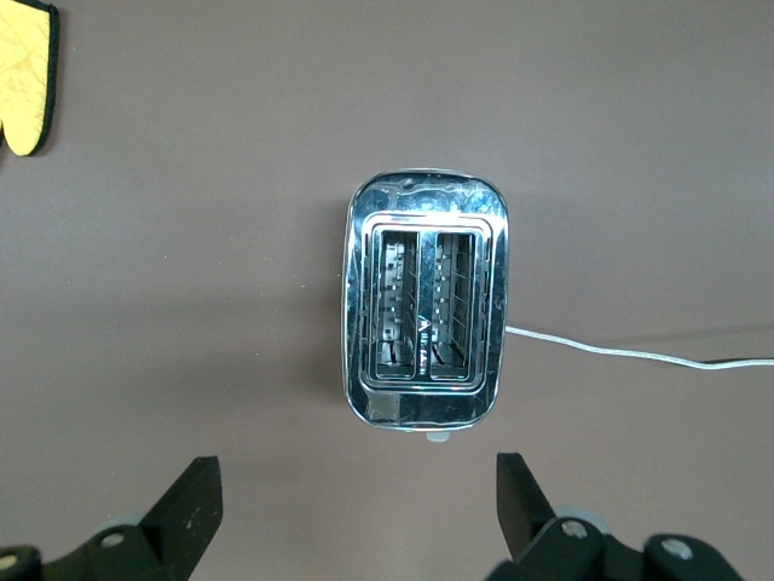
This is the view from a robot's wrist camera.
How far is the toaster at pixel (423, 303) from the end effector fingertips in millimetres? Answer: 287 millimetres
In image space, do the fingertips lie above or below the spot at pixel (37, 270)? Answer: below
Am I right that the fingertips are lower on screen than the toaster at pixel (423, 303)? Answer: yes
